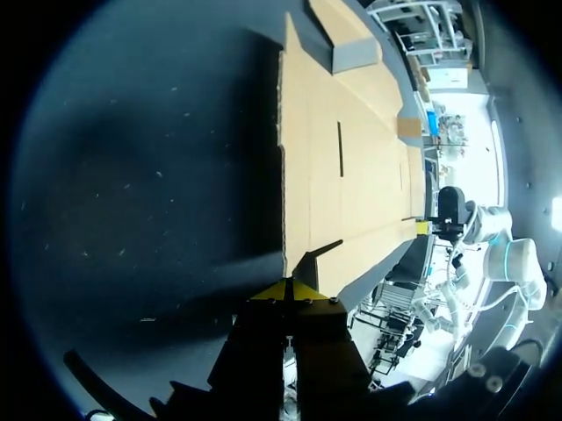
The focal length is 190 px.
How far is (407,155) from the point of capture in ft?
0.932

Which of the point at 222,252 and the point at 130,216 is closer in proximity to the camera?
the point at 130,216

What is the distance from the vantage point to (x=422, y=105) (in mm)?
1023

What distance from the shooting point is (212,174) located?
0.226 feet

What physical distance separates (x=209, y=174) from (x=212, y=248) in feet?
0.100

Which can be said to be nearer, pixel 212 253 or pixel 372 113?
pixel 212 253

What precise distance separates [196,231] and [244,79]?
0.250ft

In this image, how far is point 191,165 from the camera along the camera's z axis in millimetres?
63

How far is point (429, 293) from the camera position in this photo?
4.642 ft

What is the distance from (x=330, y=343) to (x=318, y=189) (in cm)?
8.5

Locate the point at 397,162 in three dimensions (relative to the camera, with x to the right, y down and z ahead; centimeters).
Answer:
(16.4, -8.3, 23.8)

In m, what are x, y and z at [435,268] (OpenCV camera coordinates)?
(3.120, 1.116, 2.928)

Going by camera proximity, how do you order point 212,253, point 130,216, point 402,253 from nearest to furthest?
point 130,216 < point 212,253 < point 402,253

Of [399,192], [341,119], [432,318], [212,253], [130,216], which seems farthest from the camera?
[432,318]

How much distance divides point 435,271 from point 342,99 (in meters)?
4.358

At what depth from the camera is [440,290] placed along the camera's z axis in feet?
4.507

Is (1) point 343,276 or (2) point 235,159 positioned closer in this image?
(2) point 235,159

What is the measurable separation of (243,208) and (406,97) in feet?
1.839

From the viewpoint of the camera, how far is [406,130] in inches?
9.41

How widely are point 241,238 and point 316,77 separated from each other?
0.124 meters

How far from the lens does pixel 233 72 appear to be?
0.066m

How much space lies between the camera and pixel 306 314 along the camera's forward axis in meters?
0.067

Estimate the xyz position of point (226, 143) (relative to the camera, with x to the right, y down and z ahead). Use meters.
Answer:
(-0.027, -0.031, 0.071)
